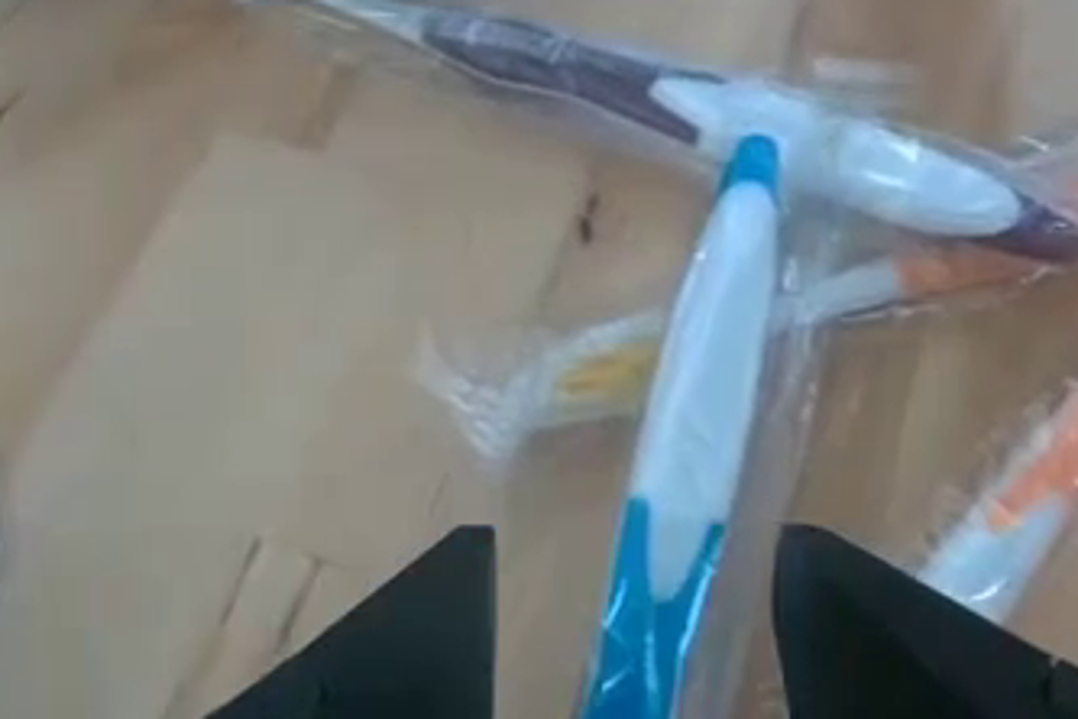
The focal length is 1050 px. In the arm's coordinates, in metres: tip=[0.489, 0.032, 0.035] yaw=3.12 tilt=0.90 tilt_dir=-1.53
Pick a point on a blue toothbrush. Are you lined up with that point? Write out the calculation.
Blue toothbrush: at (671, 500)
Spot straight below the gripper: (655, 640)
Error right in the picture ~ 0.003 m
Error up in the picture ~ 0.017 m
Picture right, in the arm's axes = (cos(yaw), sin(yaw)) = (cos(3.12), sin(3.12)) = (-1.000, 0.022)
Picture up, in the arm's axes = (-sin(yaw), cos(yaw)) = (-0.022, -1.000)
Move = error right * picture right + error up * picture up = 0.003 * (-1.000, 0.022) + 0.017 * (-0.022, -1.000) = (-0.003, -0.017) m
New position = tip + move = (0.489, 0.032) + (-0.003, -0.017) = (0.486, 0.015) m
Length of the move = sqrt((-0.003)**2 + (-0.017)**2) = 0.017 m
Lined up (within 0.02 m)? 0.017 < 0.02, so yes
